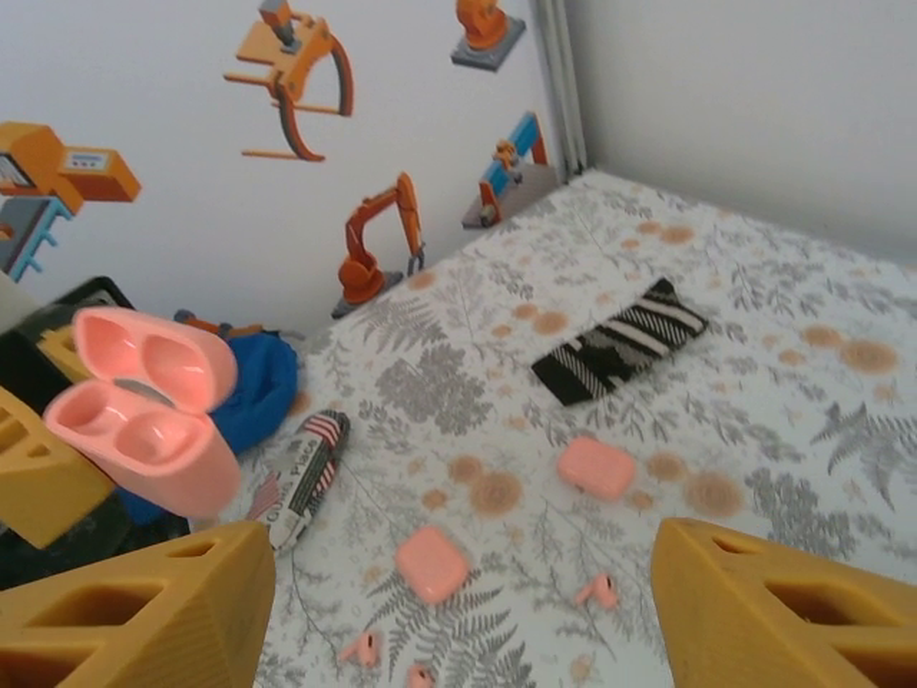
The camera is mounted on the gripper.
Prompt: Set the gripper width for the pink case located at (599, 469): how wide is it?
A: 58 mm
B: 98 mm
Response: A

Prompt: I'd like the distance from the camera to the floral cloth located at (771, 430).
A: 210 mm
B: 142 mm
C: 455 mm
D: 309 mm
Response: C

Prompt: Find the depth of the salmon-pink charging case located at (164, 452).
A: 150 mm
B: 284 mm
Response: A

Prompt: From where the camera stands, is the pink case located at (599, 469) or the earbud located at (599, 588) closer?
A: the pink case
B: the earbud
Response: B

